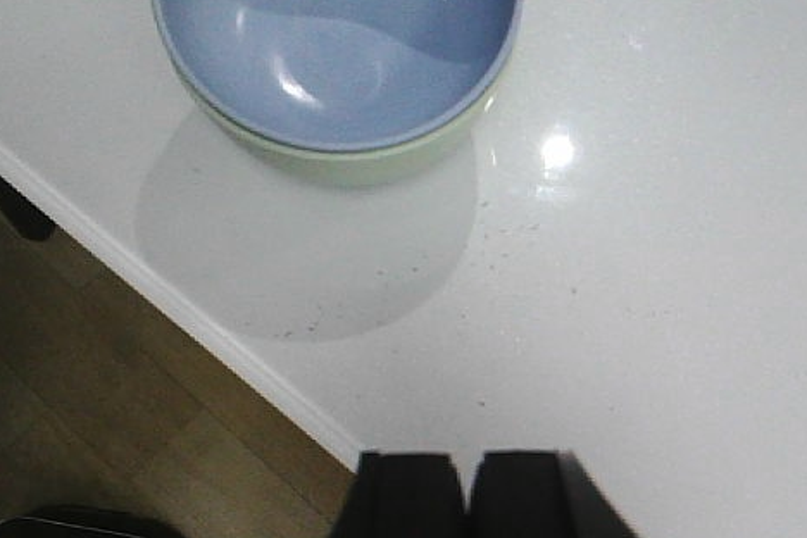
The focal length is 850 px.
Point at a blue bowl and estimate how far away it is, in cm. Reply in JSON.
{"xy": [337, 23], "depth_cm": 36.8}
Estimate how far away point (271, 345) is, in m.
0.333
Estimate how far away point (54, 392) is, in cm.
120.3
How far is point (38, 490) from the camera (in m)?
1.153
